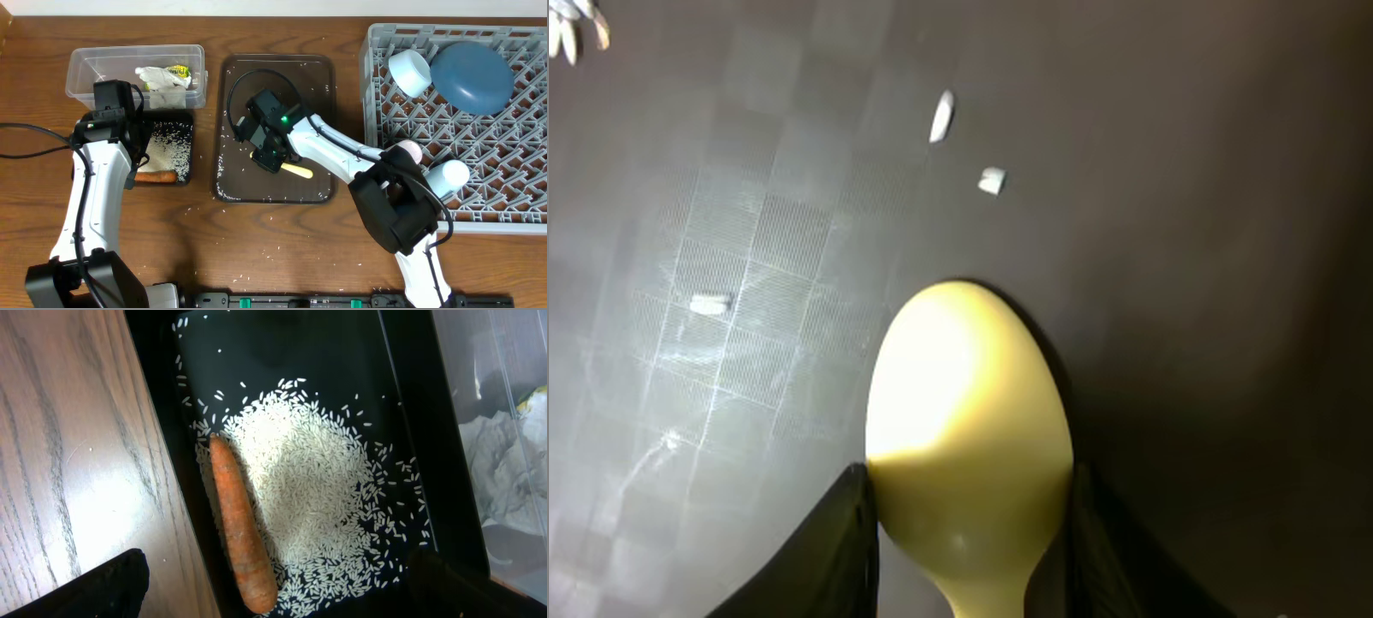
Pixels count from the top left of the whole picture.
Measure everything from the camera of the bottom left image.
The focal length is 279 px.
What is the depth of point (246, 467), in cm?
20.7
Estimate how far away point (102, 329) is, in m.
0.19
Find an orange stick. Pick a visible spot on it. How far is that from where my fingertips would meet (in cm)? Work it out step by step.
Where the fingertips would meet: pixel (273, 563), depth ≈ 9.5 cm
Orange stick: pixel (243, 536), depth ≈ 18.9 cm
Forward = object depth - fingertip depth = 18.9 - 9.5 = 9.4 cm
Right of the fingertips ≈ -2.1 cm
Down from the fingertips ≈ 1.5 cm
Distance = sqrt(forward^2 + right^2 + down^2) = sqrt(9.4^2 + (-2.1)^2 + 1.5^2) = 9.7 cm
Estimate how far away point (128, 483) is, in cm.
19.8
